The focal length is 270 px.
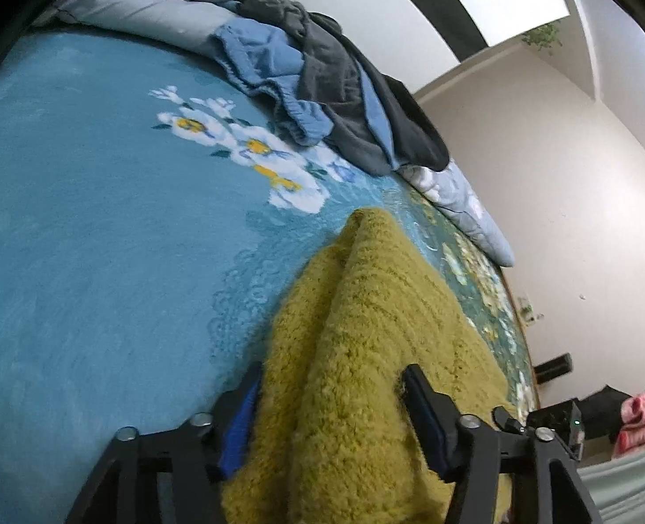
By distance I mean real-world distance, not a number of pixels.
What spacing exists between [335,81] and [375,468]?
39.7 centimetres

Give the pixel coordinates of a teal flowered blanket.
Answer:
(85, 250)

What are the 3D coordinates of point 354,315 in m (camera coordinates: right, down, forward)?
(0.014, 0.023, 0.113)

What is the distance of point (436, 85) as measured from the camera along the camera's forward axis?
272.3 cm

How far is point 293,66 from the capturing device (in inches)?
11.20

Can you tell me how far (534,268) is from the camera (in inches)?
66.92

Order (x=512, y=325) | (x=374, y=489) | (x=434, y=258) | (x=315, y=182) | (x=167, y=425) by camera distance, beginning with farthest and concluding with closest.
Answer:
1. (x=512, y=325)
2. (x=434, y=258)
3. (x=315, y=182)
4. (x=167, y=425)
5. (x=374, y=489)

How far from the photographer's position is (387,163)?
367 mm

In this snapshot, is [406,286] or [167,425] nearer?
[167,425]

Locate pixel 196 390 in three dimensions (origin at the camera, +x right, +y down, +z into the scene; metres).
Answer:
(-0.057, 0.055, 0.101)

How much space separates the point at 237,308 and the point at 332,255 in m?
0.074

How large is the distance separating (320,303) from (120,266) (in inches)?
4.20

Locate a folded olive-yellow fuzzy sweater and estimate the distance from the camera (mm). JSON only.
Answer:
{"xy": [373, 337], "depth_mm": 106}

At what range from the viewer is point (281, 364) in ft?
0.374

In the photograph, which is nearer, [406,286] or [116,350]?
[116,350]

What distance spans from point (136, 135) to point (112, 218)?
0.074m

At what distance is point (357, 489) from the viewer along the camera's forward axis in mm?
60

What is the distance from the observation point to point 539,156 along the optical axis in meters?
1.749

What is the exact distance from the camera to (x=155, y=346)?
3.90 inches
